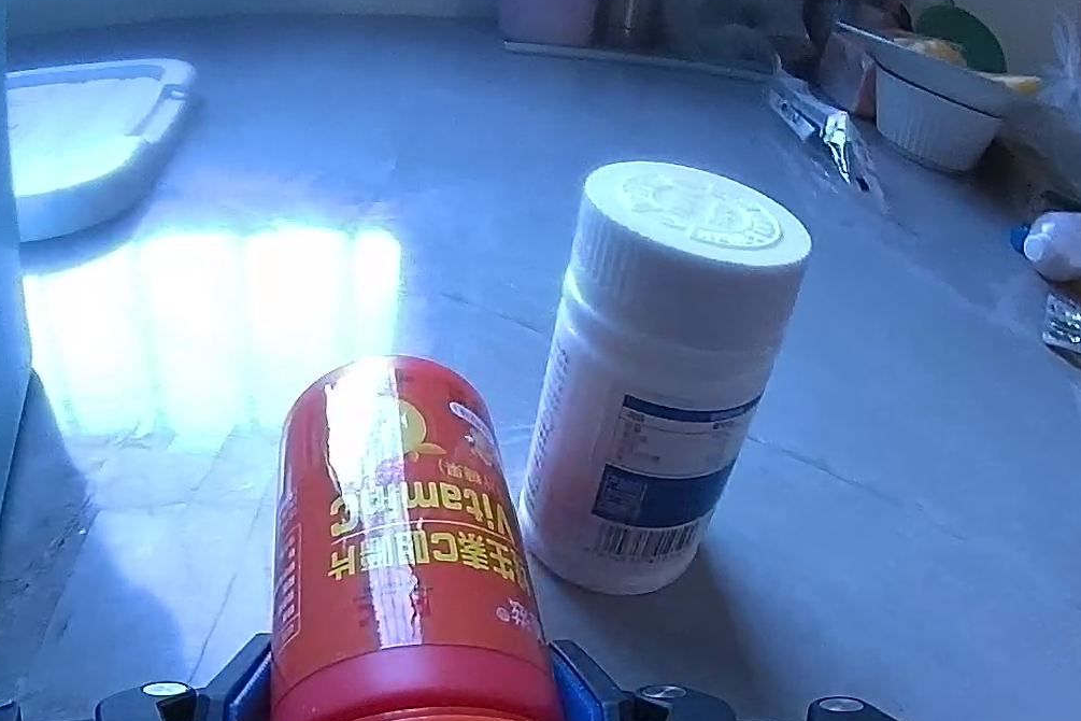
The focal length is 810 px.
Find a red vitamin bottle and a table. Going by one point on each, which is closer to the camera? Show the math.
Red vitamin bottle: pixel (407, 578), depth ~ 12.0 cm
Table: pixel (864, 578), depth ~ 20.0 cm
Depths: 12.0 < 20.0
Closer: red vitamin bottle
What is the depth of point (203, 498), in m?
0.206
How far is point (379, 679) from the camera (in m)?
0.106
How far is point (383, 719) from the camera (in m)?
0.102
